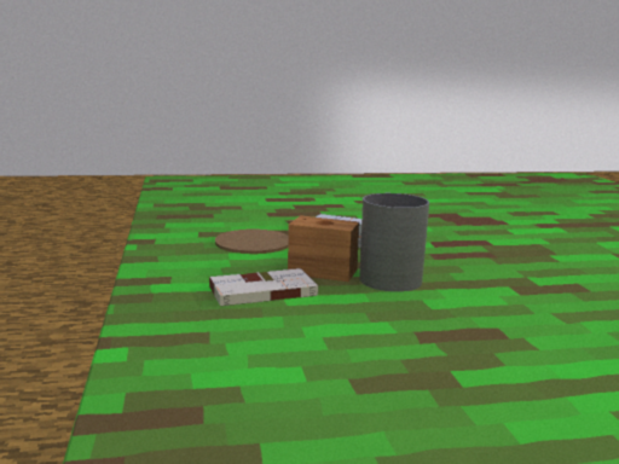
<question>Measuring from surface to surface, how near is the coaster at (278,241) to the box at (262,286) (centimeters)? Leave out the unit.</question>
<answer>9.0</answer>
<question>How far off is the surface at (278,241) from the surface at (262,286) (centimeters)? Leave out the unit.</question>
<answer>17.4</answer>
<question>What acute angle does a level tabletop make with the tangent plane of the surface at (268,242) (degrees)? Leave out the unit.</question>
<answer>0</answer>
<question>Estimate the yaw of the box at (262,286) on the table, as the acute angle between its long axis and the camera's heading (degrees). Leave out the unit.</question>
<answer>70</answer>
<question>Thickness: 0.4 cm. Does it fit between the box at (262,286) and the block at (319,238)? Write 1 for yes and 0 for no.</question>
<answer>1</answer>
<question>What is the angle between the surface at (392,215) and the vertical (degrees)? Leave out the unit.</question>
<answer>0</answer>
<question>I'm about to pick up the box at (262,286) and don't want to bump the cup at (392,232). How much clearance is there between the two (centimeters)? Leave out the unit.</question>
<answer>5.5</answer>
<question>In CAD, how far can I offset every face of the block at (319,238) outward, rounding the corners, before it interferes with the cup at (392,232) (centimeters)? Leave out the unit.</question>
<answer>0.7</answer>
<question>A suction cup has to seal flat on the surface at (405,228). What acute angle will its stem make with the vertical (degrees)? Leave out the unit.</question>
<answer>90</answer>
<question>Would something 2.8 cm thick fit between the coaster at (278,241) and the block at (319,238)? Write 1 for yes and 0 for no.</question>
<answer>1</answer>
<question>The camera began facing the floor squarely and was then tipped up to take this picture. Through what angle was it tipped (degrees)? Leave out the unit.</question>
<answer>74</answer>
